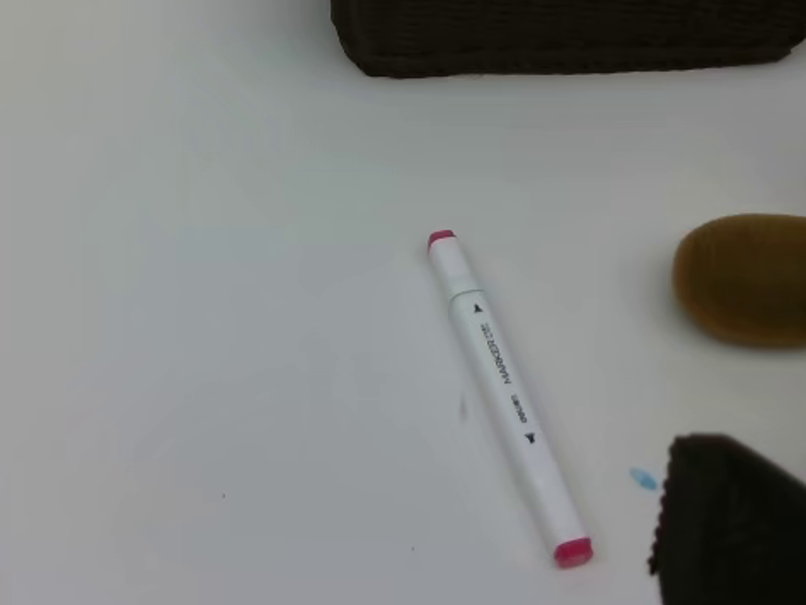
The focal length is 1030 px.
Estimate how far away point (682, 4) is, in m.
0.513
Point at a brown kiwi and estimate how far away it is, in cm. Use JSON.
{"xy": [752, 271], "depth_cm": 43.1}
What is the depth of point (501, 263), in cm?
46.7
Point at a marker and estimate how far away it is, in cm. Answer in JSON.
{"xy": [495, 368], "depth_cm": 41.3}
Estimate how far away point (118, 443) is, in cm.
40.7
